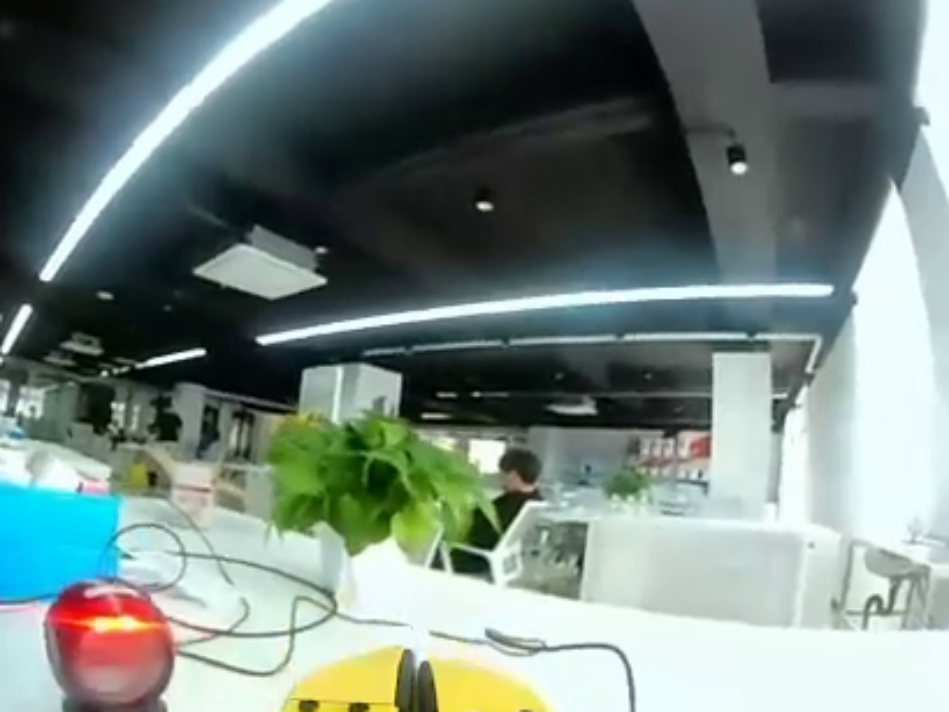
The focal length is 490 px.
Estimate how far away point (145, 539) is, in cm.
91.2
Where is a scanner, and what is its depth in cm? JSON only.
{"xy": [110, 671], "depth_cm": 21.8}
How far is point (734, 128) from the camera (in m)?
1.81
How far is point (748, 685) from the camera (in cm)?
43.4
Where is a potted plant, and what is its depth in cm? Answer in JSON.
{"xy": [365, 481], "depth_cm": 70.7}
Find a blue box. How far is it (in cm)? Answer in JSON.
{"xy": [40, 534], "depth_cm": 43.8}
